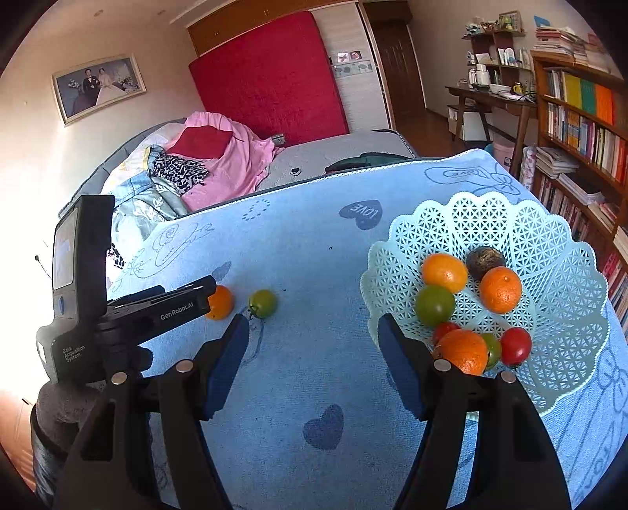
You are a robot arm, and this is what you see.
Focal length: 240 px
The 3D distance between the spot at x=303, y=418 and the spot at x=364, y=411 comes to 1.9in.
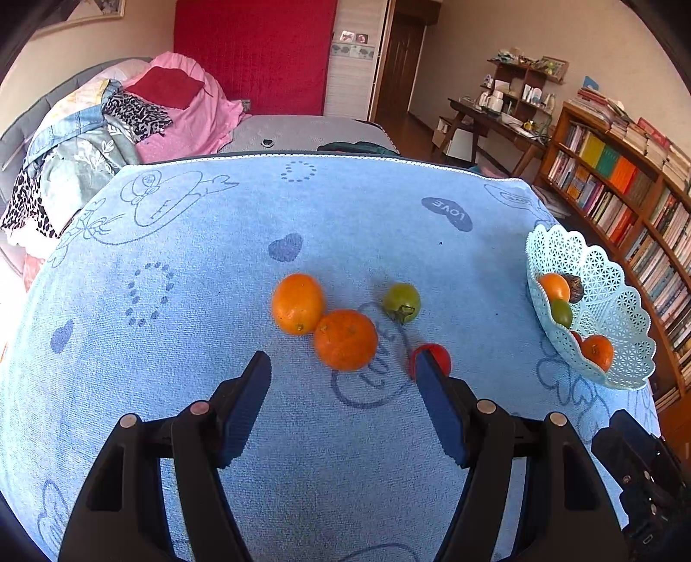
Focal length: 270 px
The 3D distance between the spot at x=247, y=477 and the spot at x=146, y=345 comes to 4.5in.
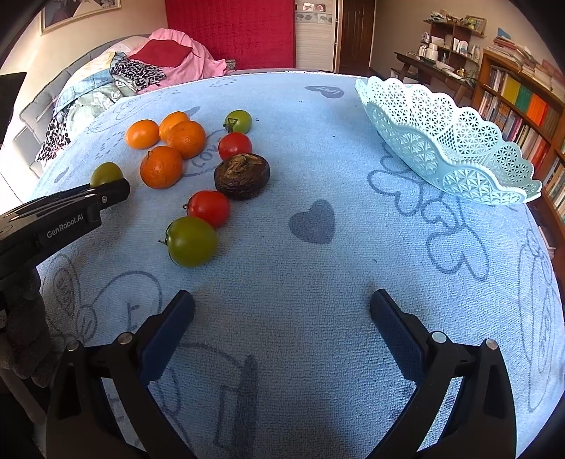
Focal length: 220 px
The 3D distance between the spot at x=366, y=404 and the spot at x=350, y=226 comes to 4.3in.
